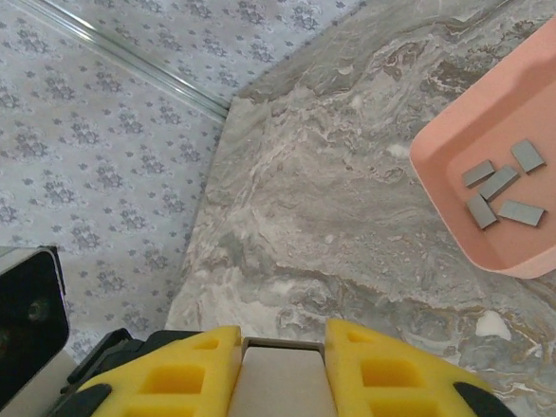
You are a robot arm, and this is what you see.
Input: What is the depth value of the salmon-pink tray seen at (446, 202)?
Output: 10.6 in
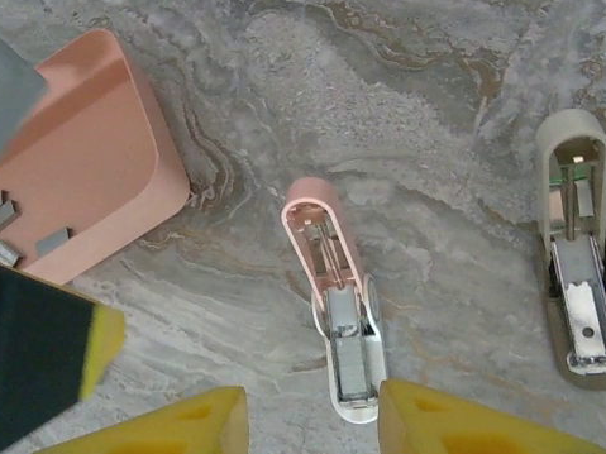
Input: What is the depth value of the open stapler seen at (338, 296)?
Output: 9.1 in
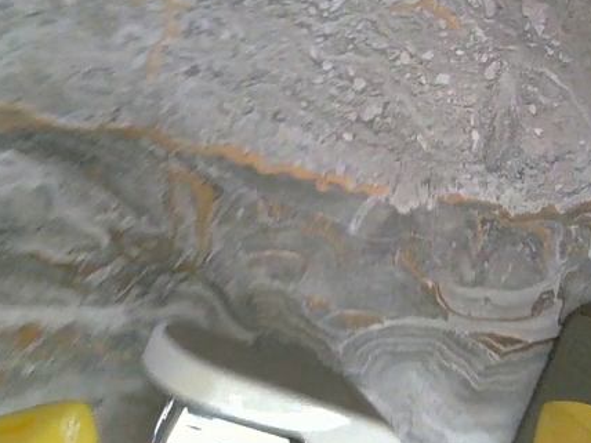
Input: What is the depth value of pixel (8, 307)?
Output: 4.7 in
